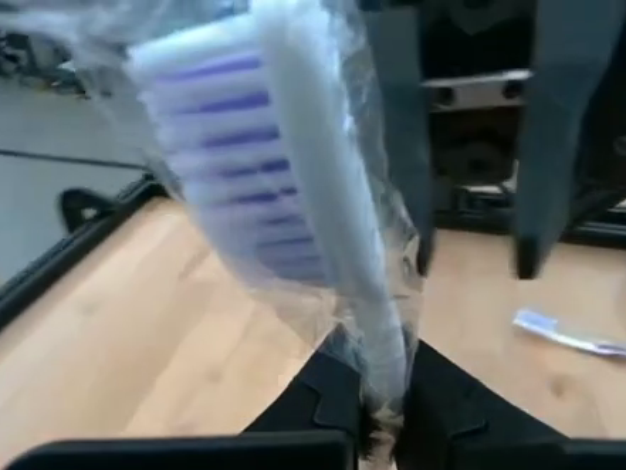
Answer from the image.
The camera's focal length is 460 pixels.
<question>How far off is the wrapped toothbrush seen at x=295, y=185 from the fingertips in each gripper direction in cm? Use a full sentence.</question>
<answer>From the current fingertip position, the wrapped toothbrush seen at x=295, y=185 is reached by moving 1 centimeter to the left, 4 centimeters up and 3 centimeters back.</answer>
